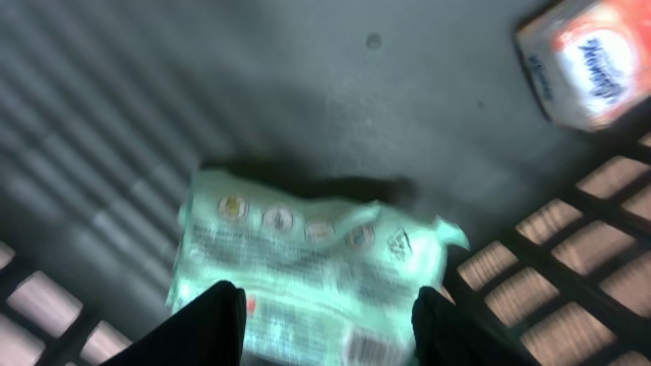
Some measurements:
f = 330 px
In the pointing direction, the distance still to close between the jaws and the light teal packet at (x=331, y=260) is 1.5 in.
